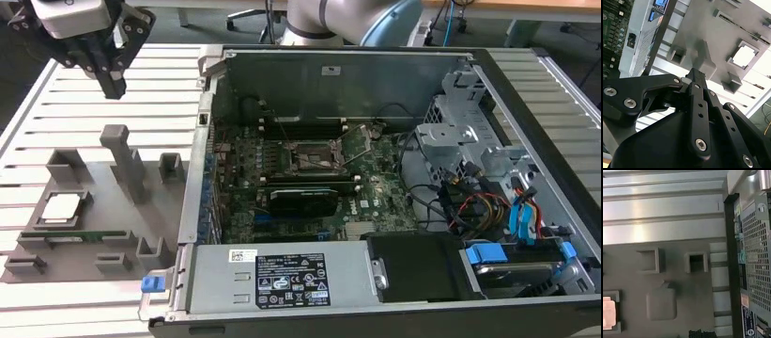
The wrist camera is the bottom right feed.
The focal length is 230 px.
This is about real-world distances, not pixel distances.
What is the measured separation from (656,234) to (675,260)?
2.05 inches

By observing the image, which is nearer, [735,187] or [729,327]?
[735,187]

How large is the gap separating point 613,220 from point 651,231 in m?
0.064

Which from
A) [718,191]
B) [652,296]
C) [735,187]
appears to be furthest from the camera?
[718,191]

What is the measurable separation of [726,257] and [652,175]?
0.178 m

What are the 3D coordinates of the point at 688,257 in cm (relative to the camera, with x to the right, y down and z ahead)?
(0.2, 0.5, 32.9)

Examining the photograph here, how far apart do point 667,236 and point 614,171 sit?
13.6 cm

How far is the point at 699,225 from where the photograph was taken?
37.5 cm

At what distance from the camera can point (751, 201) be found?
269 millimetres

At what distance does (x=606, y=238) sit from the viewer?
371 millimetres

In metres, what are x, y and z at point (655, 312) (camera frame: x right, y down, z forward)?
(-0.031, 0.057, 0.226)

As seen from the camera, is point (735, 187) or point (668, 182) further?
point (668, 182)

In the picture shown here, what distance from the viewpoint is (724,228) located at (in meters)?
0.376

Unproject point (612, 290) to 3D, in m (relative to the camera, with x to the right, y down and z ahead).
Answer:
(-0.116, 0.056, 0.362)

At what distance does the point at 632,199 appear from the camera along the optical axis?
0.375 metres

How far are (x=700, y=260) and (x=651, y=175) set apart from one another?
160mm

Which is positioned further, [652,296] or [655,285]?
[655,285]

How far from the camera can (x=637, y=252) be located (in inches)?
14.39

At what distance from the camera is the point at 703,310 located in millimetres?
366

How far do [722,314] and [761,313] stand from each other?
11.5 centimetres

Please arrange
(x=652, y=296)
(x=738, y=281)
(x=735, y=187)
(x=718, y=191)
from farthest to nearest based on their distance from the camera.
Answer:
(x=718, y=191), (x=738, y=281), (x=735, y=187), (x=652, y=296)

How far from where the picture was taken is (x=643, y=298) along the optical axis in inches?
14.31

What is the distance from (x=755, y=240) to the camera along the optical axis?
0.877 feet
